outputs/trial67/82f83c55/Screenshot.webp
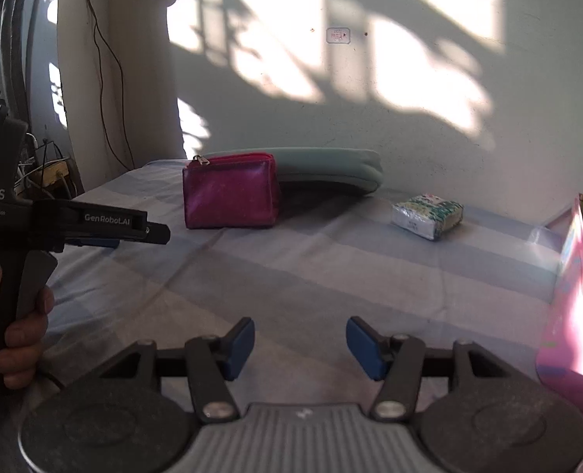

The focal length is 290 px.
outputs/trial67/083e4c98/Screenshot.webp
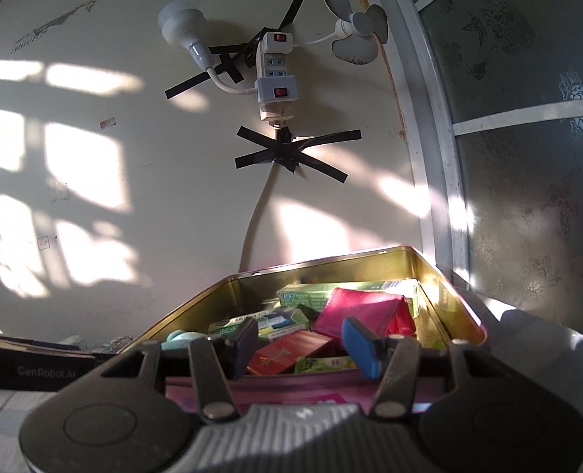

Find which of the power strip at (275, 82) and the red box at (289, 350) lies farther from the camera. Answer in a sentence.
It's the power strip.

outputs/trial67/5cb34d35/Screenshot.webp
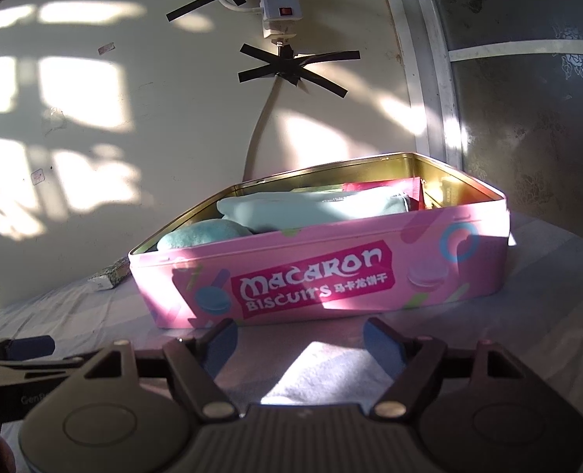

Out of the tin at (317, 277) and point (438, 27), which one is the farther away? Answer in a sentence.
Point (438, 27) is further.

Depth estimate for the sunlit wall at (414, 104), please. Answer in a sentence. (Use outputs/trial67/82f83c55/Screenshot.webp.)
I'd say 32.5 centimeters.

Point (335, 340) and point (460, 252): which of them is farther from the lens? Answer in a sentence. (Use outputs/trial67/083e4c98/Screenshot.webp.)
I think point (460, 252).

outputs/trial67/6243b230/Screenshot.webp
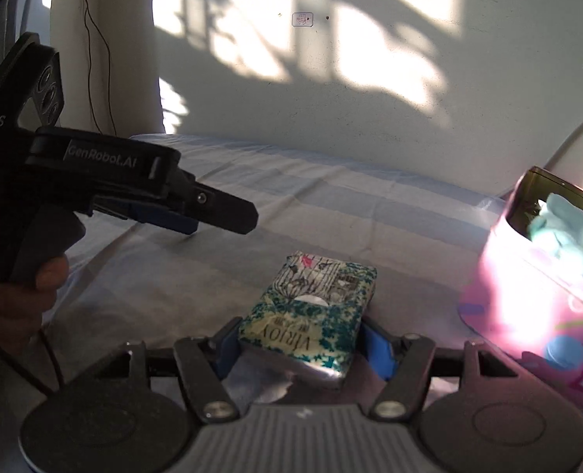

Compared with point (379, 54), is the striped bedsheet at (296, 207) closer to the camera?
yes

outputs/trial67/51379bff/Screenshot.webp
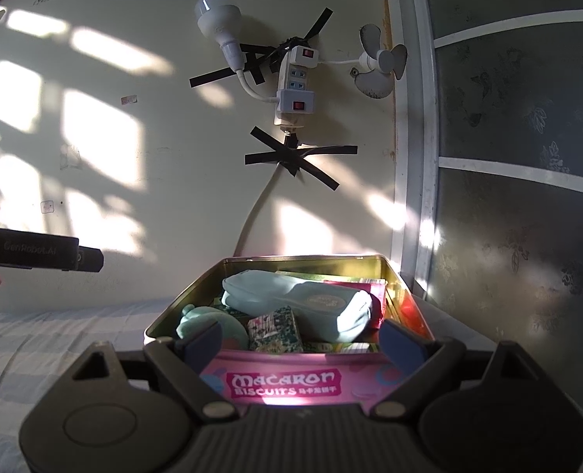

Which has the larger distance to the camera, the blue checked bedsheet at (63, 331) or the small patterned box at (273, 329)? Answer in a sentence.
The blue checked bedsheet lies farther out.

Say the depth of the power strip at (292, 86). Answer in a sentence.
The power strip at (292, 86) sits about 47.5 centimeters away.

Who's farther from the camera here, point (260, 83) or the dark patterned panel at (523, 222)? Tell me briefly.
Point (260, 83), by depth.

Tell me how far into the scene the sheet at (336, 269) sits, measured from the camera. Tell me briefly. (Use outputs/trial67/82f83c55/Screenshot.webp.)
Around 22.8 centimeters.

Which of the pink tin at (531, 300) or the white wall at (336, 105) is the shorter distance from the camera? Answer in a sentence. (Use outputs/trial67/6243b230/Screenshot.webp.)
That's the pink tin.

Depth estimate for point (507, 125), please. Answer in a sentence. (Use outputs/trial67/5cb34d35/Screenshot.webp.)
It's roughly 36.4 centimeters from the lens.

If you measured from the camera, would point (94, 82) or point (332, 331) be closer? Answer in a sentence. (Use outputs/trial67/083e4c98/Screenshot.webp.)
Point (332, 331) is closer to the camera.

